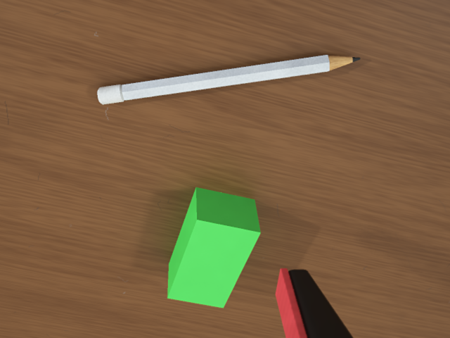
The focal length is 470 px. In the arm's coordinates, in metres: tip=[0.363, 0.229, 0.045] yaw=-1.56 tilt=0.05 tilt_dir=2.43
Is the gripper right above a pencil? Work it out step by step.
Pencil: at (222, 78)
Where the gripper would land: (149, 106)
Offset right in the image ≈ 0.032 m
Offset up in the image ≈ 0.019 m
Image right, in the arm's axes = (cos(yaw), sin(yaw)) = (cos(-1.56), sin(-1.56)) = (0.011, -1.000)
Image up, in the arm's axes = (-sin(yaw), cos(yaw)) = (1.000, 0.011)
Move = offset right × image right + offset up × image up = 0.032 × (0.011, -1.000) + 0.019 × (1.000, 0.011) = (0.019, -0.032) m
New position = tip + move = (0.363, 0.229) + (0.019, -0.032) = (0.382, 0.197) m
Distance to move = √(0.019² + (-0.032)²) = 0.037 m
Lined up (within 0.02 m)? 0.037 ≥ 0.02, so no
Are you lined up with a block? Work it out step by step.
Block: at (212, 247)
Where the gripper would land: (149, 106)
Offset right in the image ≈ 0.032 m
Offset up in the image ≈ -0.065 m
Image right, in the arm's axes = (cos(yaw), sin(yaw)) = (cos(-1.56), sin(-1.56)) = (0.011, -1.000)
Image up, in the arm's axes = (-sin(yaw), cos(yaw)) = (1.000, 0.011)
Move = offset right × image right + offset up × image up = 0.032 × (0.011, -1.000) + (-0.065) × (1.000, 0.011) = (-0.065, -0.033) m
New position = tip + move = (0.363, 0.229) + (-0.065, -0.033) = (0.298, 0.196) m
Distance to move = √((-0.065)² + (-0.033)²) = 0.073 m
Lined up (within 0.02 m)? 0.073 ≥ 0.02, so no
